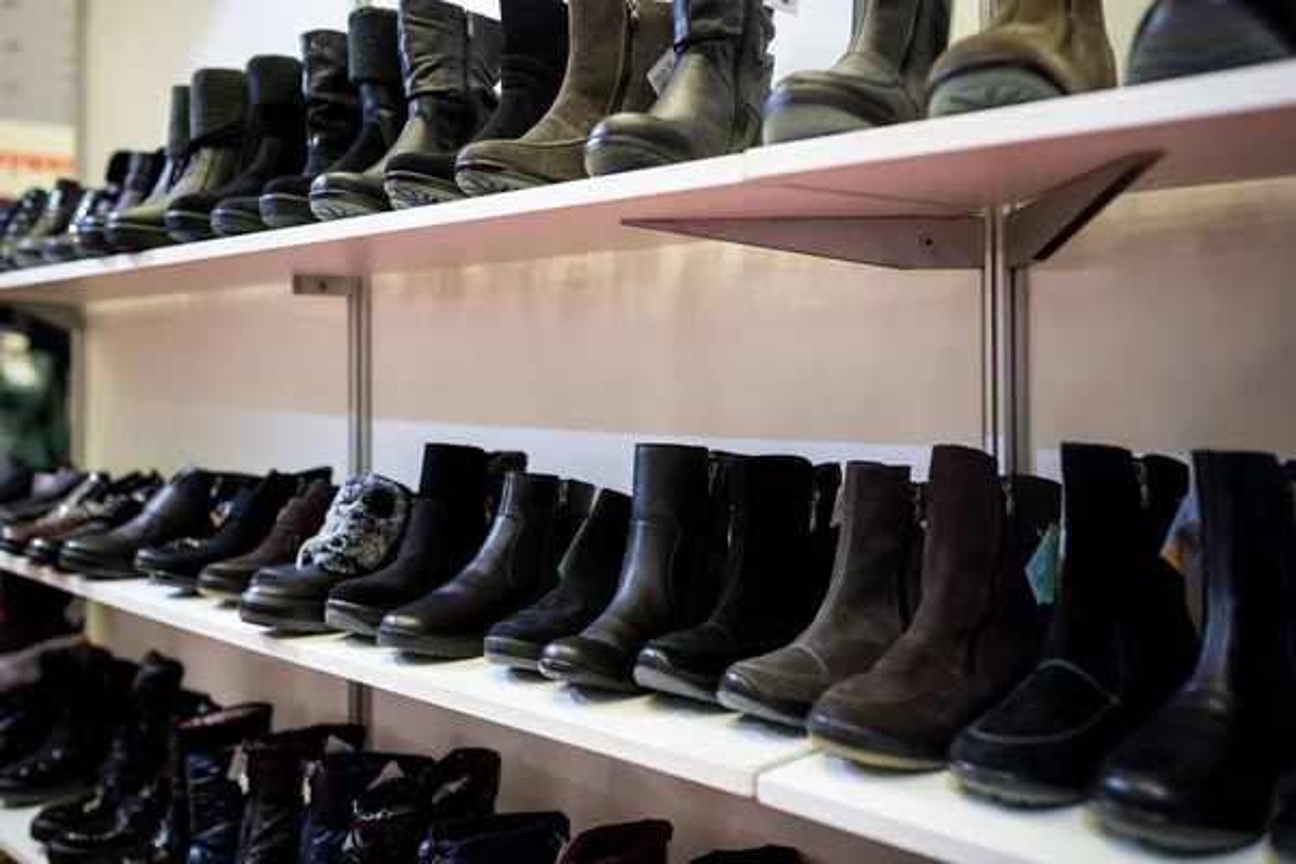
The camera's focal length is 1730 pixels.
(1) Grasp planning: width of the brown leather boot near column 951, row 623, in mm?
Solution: 90
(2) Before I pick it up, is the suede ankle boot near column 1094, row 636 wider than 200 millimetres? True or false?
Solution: False.
